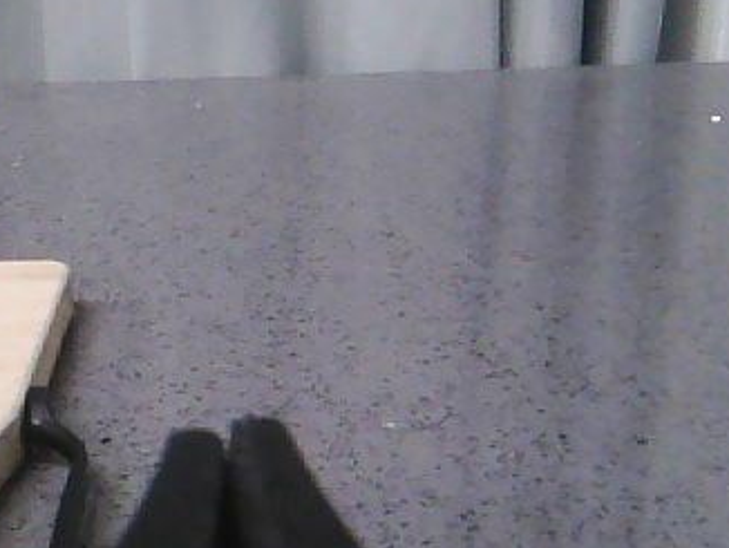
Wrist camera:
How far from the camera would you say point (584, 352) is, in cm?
That's 36.3 centimeters.
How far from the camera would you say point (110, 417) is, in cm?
That's 32.0 centimeters.
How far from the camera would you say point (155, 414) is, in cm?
That's 32.1 centimeters.
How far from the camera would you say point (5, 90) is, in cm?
That's 65.6 centimeters.
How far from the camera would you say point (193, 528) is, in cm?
That's 9.0 centimeters.
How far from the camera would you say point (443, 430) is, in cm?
That's 31.9 centimeters.
